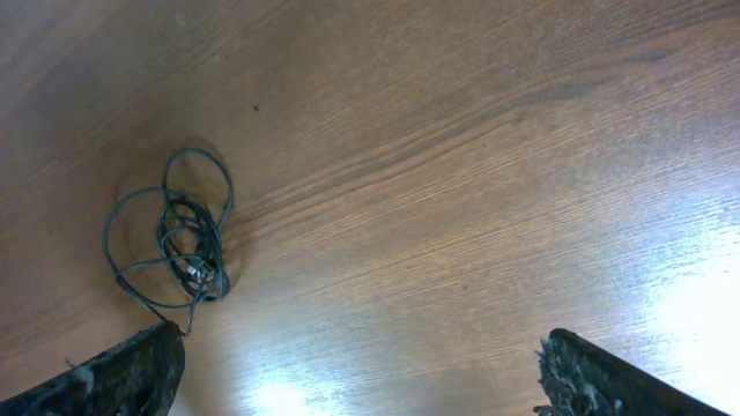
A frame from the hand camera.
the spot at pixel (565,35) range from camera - 26.1 cm
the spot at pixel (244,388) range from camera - 42.4 cm
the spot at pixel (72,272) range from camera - 47.8 cm
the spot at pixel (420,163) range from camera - 31.1 cm
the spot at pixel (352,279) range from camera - 35.3 cm
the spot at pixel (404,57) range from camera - 29.8 cm
